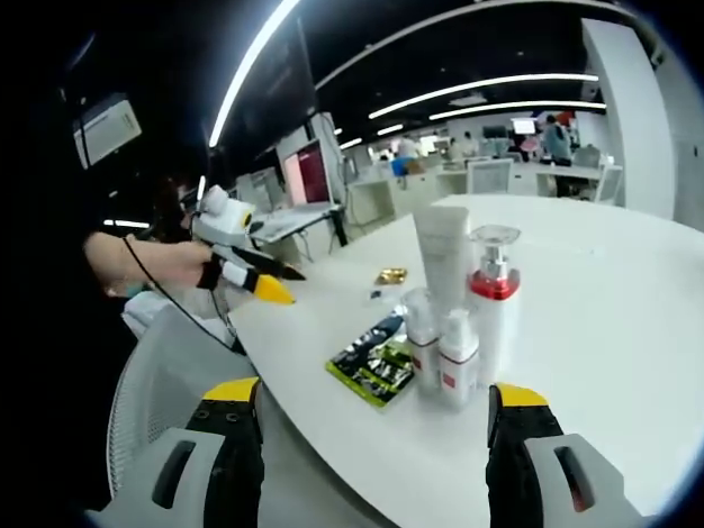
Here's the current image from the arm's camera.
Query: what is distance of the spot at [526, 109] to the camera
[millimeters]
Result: 3070
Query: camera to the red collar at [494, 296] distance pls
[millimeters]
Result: 155
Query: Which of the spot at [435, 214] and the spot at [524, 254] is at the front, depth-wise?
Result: spot at [435, 214]
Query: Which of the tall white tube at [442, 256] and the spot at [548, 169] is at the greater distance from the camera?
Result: spot at [548, 169]
